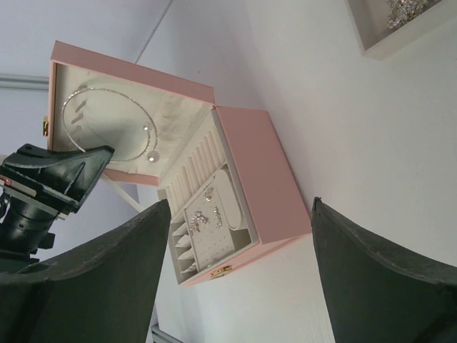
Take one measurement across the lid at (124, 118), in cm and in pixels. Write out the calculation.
Physical span ~ 17.3 cm
Edge pixels: (49, 96), (189, 138)
Span in pixels = sqrt((189 - 49)**2 + (138 - 96)**2) = 146 px
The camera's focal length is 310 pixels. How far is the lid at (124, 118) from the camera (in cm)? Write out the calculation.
Distance = focal length * physical span / span in pixels = 310 * 17.3 / 146 = 36.7 cm
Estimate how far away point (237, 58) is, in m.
0.452
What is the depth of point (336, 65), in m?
0.314
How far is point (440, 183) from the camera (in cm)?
24.3
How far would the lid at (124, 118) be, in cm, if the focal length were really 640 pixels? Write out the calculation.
Distance = focal length * physical span / span in pixels = 640 * 17.3 / 146 = 75.8 cm
